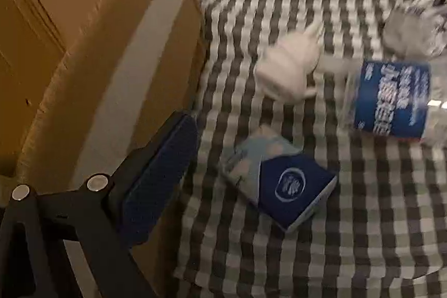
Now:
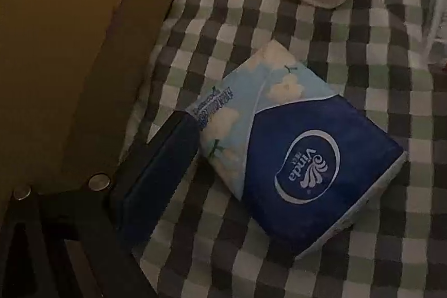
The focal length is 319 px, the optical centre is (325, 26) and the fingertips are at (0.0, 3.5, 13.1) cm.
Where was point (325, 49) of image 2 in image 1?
[291, 127]
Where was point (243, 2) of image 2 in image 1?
[240, 101]
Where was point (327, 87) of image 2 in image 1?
[294, 147]
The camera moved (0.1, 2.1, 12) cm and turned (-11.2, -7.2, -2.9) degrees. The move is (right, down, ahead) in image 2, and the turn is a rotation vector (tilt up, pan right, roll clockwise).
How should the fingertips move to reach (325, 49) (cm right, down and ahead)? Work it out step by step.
In image 1: (291, 127)
Lens distortion: too large to triangulate
Depth by eye ≈ 14.5 cm
Right of the camera = (x - centre x) * depth / focal length = (325 - 325) * 14.5 / 319 = 0.0 cm
Down from the camera = (y - centre y) * depth / focal length = (49 - 26) * 14.5 / 319 = 1.0 cm
From the fingertips = (right, down, depth) - fingertips = (0.0, 1.0, 14.5) - (0.0, 3.5, 13.1) = (0.0, -2.5, 1.4) cm
If I closed now, would that point be between the fingertips? no
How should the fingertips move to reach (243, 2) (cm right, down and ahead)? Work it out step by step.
In image 1: (240, 101)
Lens distortion: too large to triangulate
Depth by eye ≈ 16.4 cm
Right of the camera = (x - centre x) * depth / focal length = (243 - 325) * 16.4 / 319 = -4.2 cm
Down from the camera = (y - centre y) * depth / focal length = (2 - 26) * 16.4 / 319 = -1.2 cm
From the fingertips = (right, down, depth) - fingertips = (-4.2, -1.2, 16.4) - (0.0, 3.5, 13.1) = (-4.2, -4.7, 3.3) cm
If I closed now, would that point be between the fingertips? no
